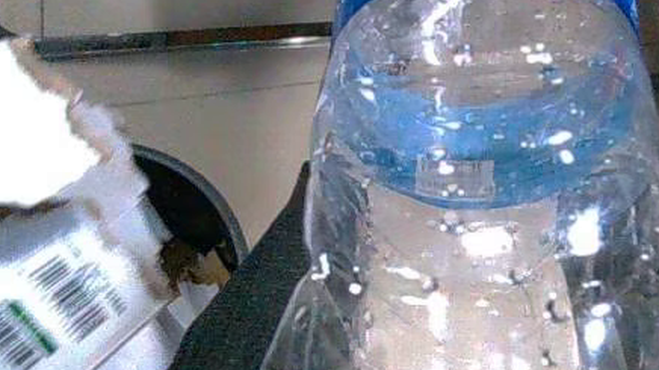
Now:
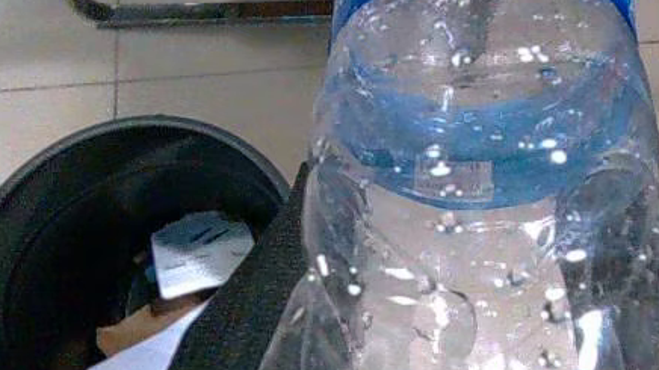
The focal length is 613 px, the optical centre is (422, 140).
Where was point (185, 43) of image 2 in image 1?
[112, 72]
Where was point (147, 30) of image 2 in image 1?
[73, 61]
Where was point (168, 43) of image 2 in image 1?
[95, 72]
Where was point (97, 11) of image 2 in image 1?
hidden
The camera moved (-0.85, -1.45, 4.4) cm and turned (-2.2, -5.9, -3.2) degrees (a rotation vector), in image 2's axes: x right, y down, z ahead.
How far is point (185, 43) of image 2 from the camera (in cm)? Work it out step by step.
In image 1: (112, 72)
Lens distortion: small
Without the rotation = (112, 72) rotated by (2.2, 5.9, 3.2) degrees = (191, 37)
Disparity in x = 191 − 185 = 6 px, too small to triangulate
Estimated depth ≈ 79.6 cm
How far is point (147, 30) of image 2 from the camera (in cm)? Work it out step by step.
In image 1: (73, 61)
Lens distortion: small
Without the rotation = (73, 61) rotated by (2.2, 5.9, 3.2) degrees = (156, 25)
Disparity in x = 156 − 147 = 9 px, too small to triangulate
Estimated depth ≈ 79.5 cm
